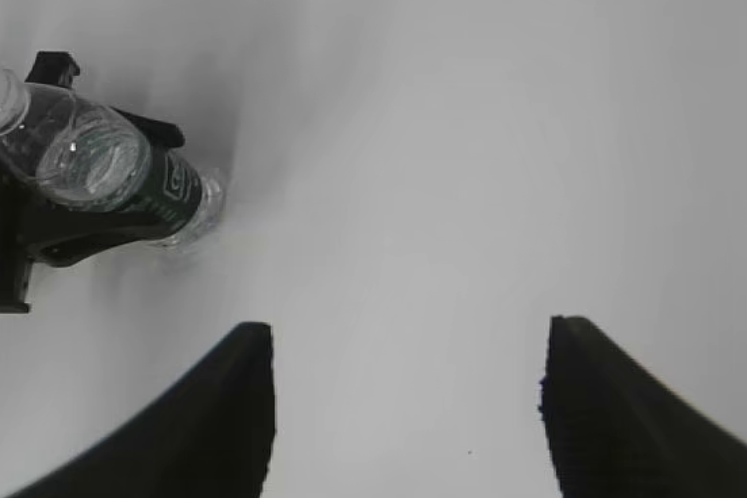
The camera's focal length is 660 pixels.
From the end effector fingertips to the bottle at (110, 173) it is 284 millimetres.
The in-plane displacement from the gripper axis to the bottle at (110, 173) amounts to 153 millimetres left and 45 millimetres down.
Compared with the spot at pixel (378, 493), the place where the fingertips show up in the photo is higher.
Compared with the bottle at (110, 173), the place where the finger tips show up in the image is lower.
